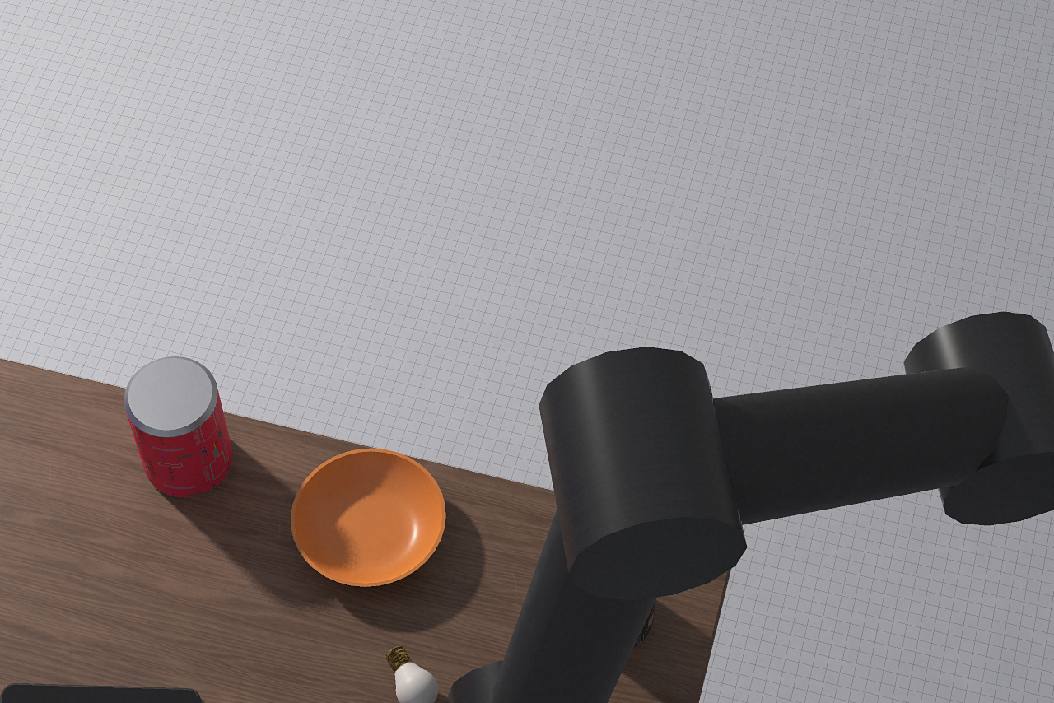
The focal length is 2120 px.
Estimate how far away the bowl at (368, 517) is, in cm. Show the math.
Physical span ≈ 12.4 cm
Edges: (291, 517), (445, 517)
Apparent span = 445 − 291 = 154 px
Distance = focal length × physical span / apparent span = 2120 × 12.4 / 154 = 170.7 cm
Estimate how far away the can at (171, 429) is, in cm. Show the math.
Physical span ≈ 7.3 cm
Edges: (135, 441), (223, 413)
Apparent span = √((223 − 135)² + (441 − 413)²) = 92 px
Distance = focal length × physical span / apparent span = 2120 × 7.3 / 92 = 168.2 cm
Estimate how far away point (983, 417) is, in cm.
134.5
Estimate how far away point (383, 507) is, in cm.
173.7
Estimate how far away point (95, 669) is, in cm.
166.7
